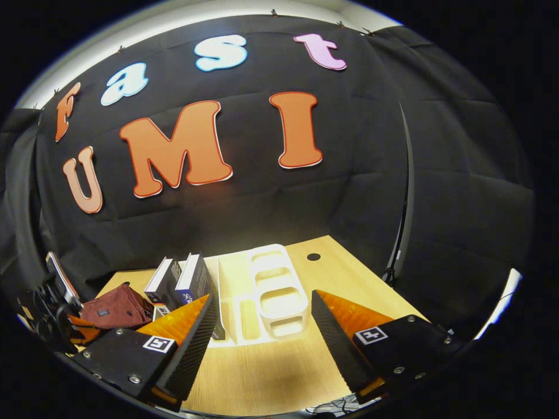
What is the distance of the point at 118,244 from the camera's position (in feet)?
1.959

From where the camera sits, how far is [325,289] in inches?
20.69

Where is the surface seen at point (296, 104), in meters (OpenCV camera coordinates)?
(0.072, -0.412, 0.553)

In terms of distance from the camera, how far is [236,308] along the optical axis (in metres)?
0.469

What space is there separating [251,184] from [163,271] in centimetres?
43.2

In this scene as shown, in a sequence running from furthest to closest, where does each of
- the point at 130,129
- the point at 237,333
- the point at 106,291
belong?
the point at 106,291
the point at 130,129
the point at 237,333

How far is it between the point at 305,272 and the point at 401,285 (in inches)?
28.20

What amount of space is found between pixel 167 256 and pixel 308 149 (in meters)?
0.765

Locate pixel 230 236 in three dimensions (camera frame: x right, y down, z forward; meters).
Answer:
(-0.191, 0.122, 0.718)

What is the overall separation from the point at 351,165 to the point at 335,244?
0.380 metres

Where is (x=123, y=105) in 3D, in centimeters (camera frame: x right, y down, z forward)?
(-53.8, -44.4, 38.3)

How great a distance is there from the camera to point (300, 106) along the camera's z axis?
1.837 feet

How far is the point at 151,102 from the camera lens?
42.3cm

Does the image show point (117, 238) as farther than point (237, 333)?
Yes

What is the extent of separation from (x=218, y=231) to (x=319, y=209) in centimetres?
42.5

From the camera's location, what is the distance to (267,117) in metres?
0.556

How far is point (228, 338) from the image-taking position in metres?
0.359

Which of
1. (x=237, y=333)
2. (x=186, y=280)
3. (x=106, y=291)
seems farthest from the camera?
(x=106, y=291)

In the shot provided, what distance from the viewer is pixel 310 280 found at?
58.0 centimetres

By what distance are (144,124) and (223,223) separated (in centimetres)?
51.5

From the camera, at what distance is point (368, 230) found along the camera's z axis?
2.738 feet

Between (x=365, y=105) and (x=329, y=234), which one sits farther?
(x=329, y=234)
